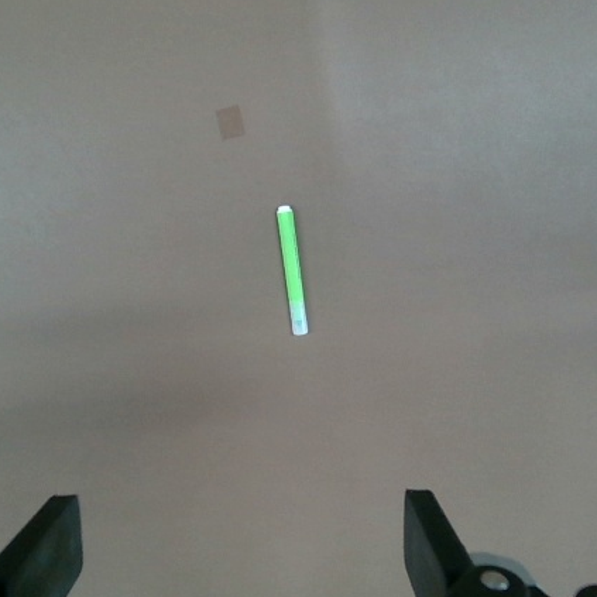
Q: Measure the sideways offset of the green pen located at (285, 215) from the jaws.
A: Right 16 mm
Q: Give the up/down error between the gripper's forward axis and the green pen, measured in the wrist camera view.
A: Up 108 mm
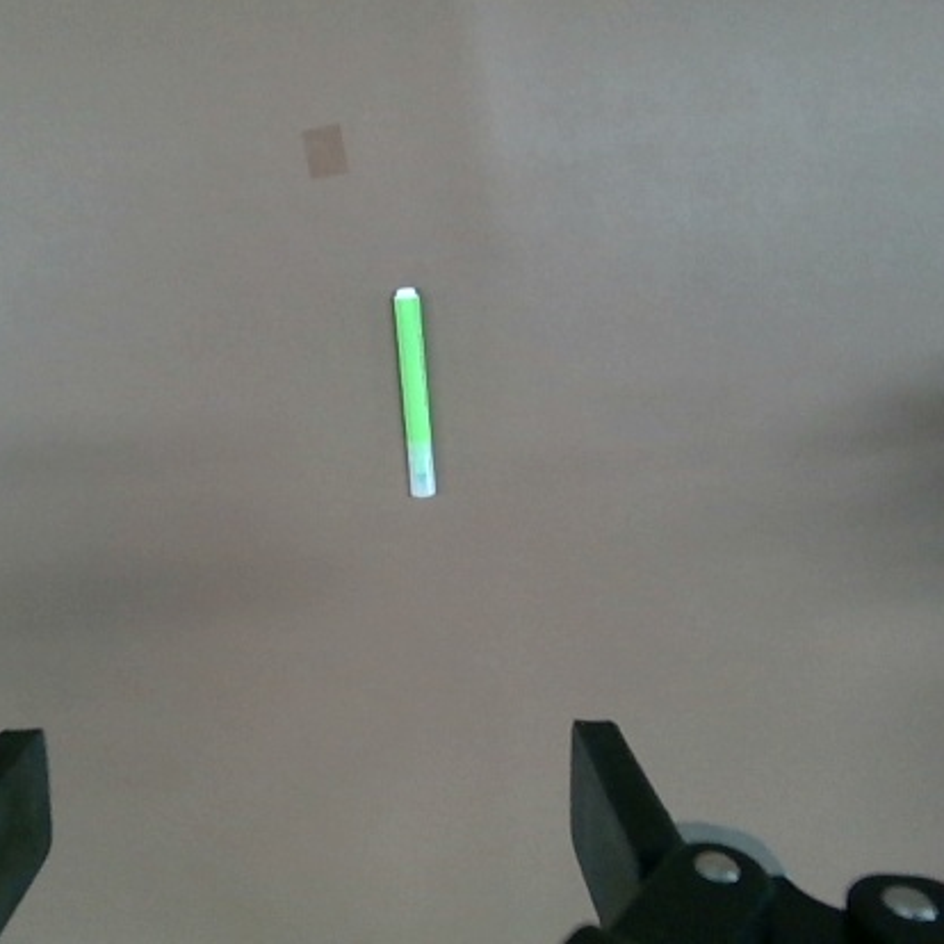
Q: Measure the sideways offset of the green pen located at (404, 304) from the jaws.
A: Right 31 mm
Q: Give the up/down error between the gripper's forward axis and the green pen, measured in the wrist camera view.
A: Up 92 mm
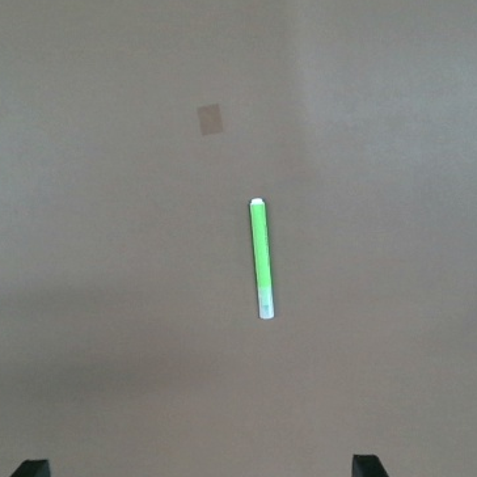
Q: Measure the sideways offset of the green pen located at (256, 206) from the jaws.
A: Right 31 mm
Q: Give the up/down error between the gripper's forward axis and the green pen, measured in the wrist camera view.
A: Up 101 mm
